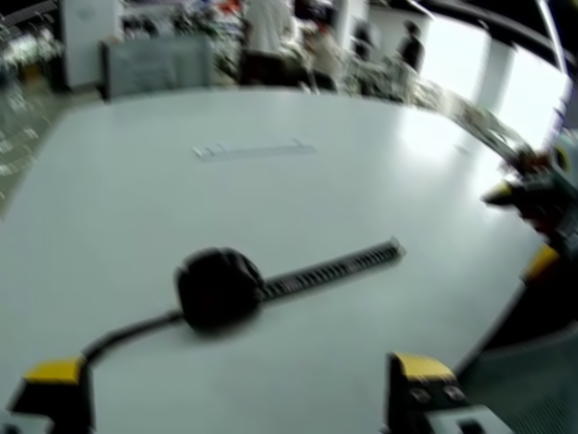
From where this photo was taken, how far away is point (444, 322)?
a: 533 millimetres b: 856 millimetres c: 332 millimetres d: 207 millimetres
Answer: c
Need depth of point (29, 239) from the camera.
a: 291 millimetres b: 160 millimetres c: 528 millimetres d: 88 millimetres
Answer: a
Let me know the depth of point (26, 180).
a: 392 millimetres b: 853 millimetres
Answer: a
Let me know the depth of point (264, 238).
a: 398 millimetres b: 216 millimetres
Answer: a
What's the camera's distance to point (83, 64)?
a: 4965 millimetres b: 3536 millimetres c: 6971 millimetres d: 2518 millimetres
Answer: b
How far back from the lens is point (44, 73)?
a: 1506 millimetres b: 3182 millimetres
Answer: b
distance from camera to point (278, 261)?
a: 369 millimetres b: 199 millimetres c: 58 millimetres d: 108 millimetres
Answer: a
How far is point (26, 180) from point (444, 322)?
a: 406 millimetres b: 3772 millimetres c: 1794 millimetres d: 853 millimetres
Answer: d
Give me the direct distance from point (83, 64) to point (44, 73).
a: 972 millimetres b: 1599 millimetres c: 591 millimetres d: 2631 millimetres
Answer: a
